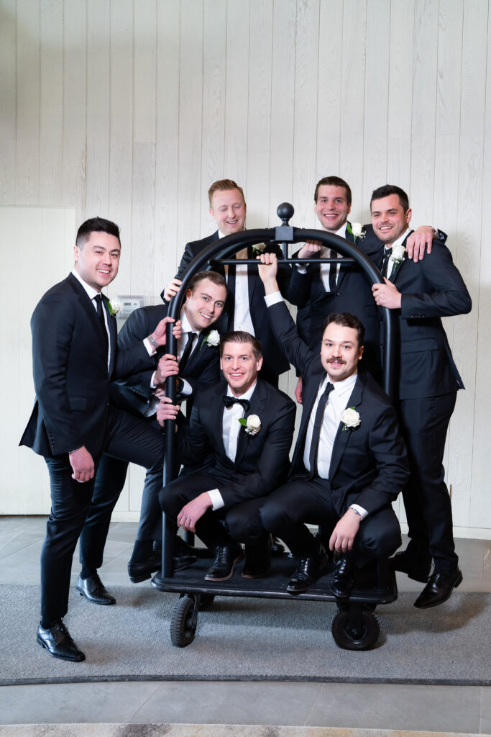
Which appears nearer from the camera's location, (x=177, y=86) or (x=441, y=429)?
(x=441, y=429)

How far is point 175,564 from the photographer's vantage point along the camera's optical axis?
3139 mm

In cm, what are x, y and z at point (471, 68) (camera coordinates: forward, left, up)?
(463, -142, 188)

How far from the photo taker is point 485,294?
4.69m

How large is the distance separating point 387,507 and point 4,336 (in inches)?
124

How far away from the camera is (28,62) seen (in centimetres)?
490

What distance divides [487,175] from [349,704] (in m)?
3.38

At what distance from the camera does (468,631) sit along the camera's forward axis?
3.21m

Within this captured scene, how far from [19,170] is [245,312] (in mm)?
2281

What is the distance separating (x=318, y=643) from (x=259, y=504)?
2.09 feet

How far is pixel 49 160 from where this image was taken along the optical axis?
4.94 m

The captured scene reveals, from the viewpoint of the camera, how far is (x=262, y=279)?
3.22 meters

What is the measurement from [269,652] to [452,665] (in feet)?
2.35

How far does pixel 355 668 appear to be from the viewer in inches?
111

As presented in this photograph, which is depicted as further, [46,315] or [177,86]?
[177,86]

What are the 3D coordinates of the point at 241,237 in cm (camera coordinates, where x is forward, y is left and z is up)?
(313, 2, 55)

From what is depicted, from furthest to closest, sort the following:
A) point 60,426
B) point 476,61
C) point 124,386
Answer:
point 476,61 → point 124,386 → point 60,426

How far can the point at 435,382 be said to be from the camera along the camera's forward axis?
325 cm

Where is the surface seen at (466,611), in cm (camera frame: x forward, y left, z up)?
(345, -103, -113)

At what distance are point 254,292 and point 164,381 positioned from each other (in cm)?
68

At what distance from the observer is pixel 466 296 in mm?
3182

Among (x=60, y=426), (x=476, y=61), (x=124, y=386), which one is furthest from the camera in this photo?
(x=476, y=61)

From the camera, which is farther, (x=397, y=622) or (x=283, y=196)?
(x=283, y=196)
